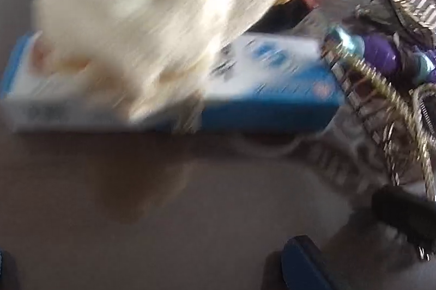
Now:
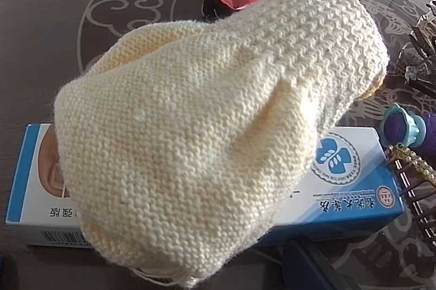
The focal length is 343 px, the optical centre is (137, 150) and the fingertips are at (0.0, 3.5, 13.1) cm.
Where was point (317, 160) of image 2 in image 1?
[256, 56]
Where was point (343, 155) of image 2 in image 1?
[281, 55]
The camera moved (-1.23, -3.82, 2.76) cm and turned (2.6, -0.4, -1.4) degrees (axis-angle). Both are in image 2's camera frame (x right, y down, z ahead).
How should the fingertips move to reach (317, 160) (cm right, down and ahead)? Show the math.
In image 1: (256, 56)
Lens distortion: too large to triangulate
Depth ≈ 11.6 cm
Right of the camera ≈ 6.7 cm
Down from the camera ≈ 0.4 cm
Offset = (right, down, depth) - fingertips = (6.7, 0.4, 11.6) - (0.0, 3.5, 13.1) = (6.7, -3.1, -1.5) cm
Would closing now pinch that exact spot? no
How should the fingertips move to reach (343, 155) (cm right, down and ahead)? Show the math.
In image 1: (281, 55)
Lens distortion: too large to triangulate
Depth ≈ 11.8 cm
Right of the camera ≈ 8.1 cm
Down from the camera ≈ 0.2 cm
Offset = (right, down, depth) - fingertips = (8.1, 0.2, 11.8) - (0.0, 3.5, 13.1) = (8.1, -3.3, -1.3) cm
Would closing now pinch that exact spot? no
